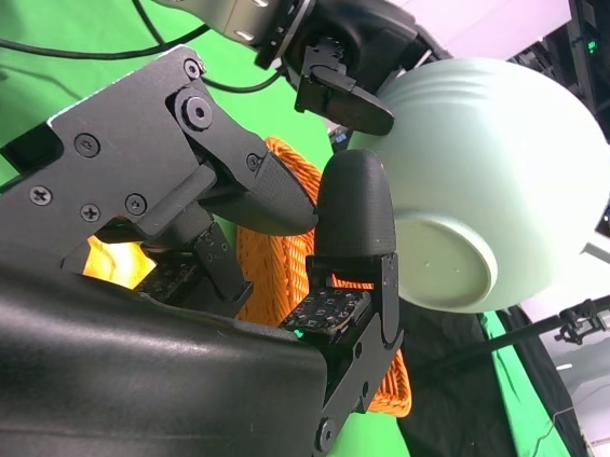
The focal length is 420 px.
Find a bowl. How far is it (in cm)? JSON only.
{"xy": [490, 206], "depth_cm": 24.9}
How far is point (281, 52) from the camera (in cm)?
30.1
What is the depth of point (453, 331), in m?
0.93
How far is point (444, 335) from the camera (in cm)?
93.6
